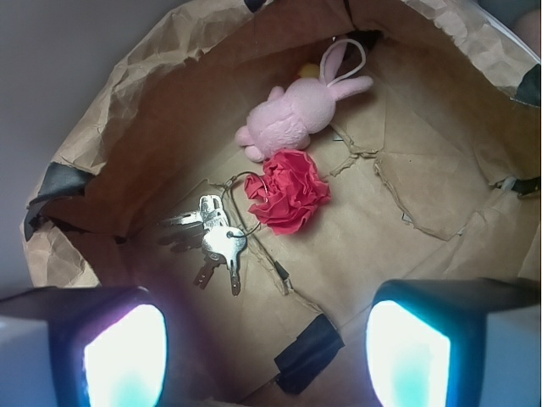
Question: I want to know how far the point at <122, 229> is from the point at <67, 20>.
(A) 8.0 centimeters
(B) 14.0 centimeters
(C) 4.5 centimeters
Answer: B

Question: If you stretched a string from the point at <231, 234> straight to the point at <400, 244>, how long would it be?
(A) 7.6 centimeters
(B) 12.3 centimeters
Answer: B

Question: Depth estimate for the point at <122, 229>, please.
(A) 5.0 centimeters
(B) 10.3 centimeters
(C) 21.4 centimeters
(D) 2.4 centimeters
Answer: C

Question: Is the point at <67, 20> in excess of 20 centimeters from the lens?
(A) No
(B) Yes
Answer: A

Question: Compute the depth of the point at <400, 244> in camera coordinates.
(A) 36.3 centimeters
(B) 19.4 centimeters
Answer: B

